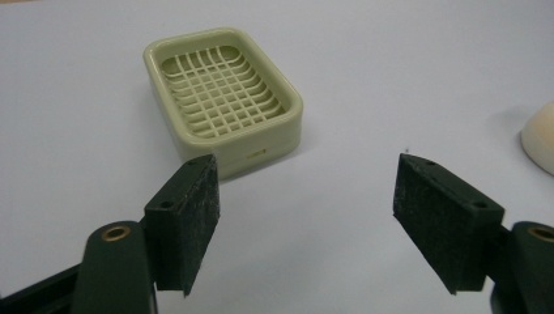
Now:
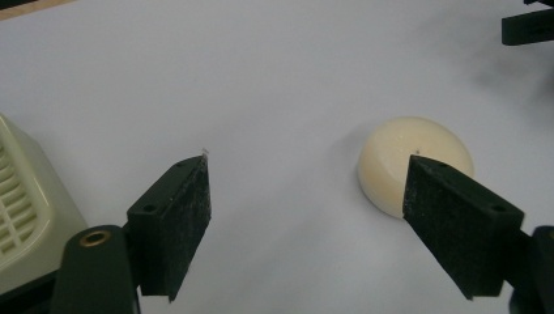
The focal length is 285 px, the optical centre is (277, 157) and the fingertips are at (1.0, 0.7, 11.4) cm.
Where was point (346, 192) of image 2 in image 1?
[510, 152]
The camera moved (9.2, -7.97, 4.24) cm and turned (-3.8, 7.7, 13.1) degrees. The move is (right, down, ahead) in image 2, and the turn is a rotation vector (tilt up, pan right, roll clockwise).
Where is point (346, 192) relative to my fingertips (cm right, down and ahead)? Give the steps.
Same point in image 1: (510, 152)
Lens distortion: small
Without the rotation = (510, 152) rotated by (3.8, -7.7, -13.1) degrees = (446, 90)
Parallax in y = 90 − 192 = -102 px
Pixels from centre = 90 − 157 = -67 px
Depth = (focal length × move down − pixels from centre × move ahead) / parallax = (285 × (-7.97) − (-67) × 4.24) / (-102) = (-2271.45 − (-284.08)) / (-102) = -1987.37 / (-102) = 19.5 cm
Right of the camera = (x − centre x) × depth / focal length = (346 − 277) × 19.5 / 285 = 4.7 cm
Down from the camera = (y − centre y) × depth / focal length = (192 − 157) × 19.5 / 285 = 2.4 cm
Offset = (right, down, depth) − fingertips = (4.7, 2.4, 19.5) − (1.0, 0.7, 11.4) = (3.7, 1.7, 8.1) cm
Between the fingers? no
